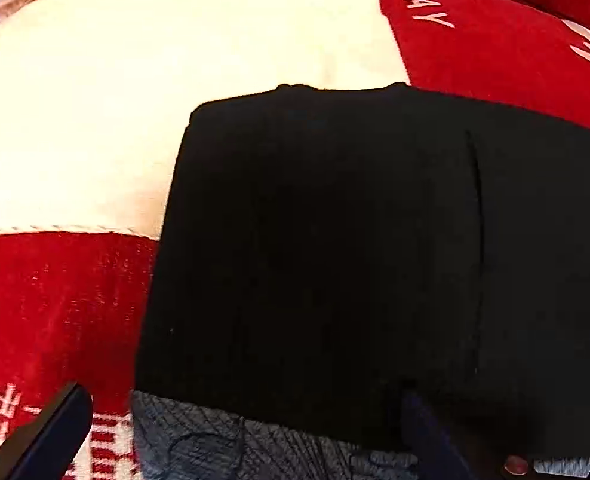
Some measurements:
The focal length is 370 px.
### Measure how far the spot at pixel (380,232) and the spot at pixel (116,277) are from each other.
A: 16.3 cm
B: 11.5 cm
B: 11.5 cm

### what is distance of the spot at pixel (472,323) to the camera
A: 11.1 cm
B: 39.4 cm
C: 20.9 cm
A: 11.1 cm

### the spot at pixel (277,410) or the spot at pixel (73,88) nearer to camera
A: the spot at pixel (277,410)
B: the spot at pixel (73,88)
A: the spot at pixel (277,410)

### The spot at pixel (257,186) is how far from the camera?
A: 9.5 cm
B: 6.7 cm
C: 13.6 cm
C: 13.6 cm

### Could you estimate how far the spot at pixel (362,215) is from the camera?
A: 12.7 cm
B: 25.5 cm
A: 12.7 cm

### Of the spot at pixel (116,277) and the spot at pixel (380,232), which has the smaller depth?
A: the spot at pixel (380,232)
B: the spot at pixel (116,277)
A: the spot at pixel (380,232)

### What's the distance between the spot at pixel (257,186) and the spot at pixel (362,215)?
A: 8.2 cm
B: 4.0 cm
B: 4.0 cm

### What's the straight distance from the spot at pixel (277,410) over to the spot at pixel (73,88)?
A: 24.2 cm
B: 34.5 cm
A: 24.2 cm

